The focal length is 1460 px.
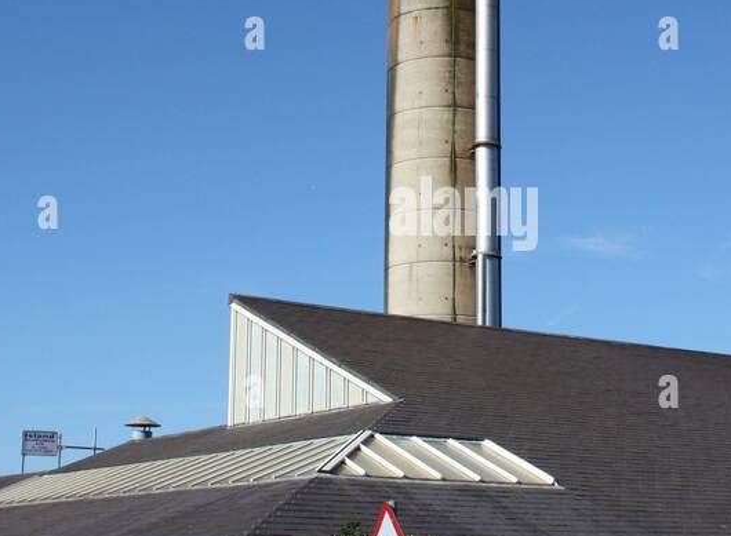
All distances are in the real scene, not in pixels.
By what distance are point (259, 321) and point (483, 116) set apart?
1075 centimetres

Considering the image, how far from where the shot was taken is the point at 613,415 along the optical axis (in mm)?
28327

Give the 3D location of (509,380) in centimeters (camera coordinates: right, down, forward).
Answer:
(288, 226, 2898)

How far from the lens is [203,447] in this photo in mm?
29574

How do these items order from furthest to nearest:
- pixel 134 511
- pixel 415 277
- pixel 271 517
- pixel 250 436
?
pixel 415 277, pixel 250 436, pixel 134 511, pixel 271 517

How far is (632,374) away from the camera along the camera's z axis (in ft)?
105

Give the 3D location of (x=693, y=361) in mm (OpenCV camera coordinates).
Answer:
(7853, 2245, 34503)

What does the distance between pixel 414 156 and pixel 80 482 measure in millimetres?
12598

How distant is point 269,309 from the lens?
30.5 metres

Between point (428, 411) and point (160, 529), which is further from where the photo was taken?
point (428, 411)

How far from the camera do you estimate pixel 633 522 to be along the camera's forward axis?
2217cm

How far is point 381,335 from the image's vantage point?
30115mm

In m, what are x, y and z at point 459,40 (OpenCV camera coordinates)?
(2.53, -6.07, 38.84)

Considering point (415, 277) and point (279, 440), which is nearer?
point (279, 440)

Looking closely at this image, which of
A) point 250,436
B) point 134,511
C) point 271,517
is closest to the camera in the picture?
point 271,517

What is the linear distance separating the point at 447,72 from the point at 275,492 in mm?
20461

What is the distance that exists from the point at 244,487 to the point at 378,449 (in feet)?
6.88

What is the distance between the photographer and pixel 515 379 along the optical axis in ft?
95.8

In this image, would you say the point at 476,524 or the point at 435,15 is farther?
the point at 435,15

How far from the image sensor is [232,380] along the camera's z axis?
31308 mm

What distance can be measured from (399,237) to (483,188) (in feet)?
8.62

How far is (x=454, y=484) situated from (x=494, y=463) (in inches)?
75.1

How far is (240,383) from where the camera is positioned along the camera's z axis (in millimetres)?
30949
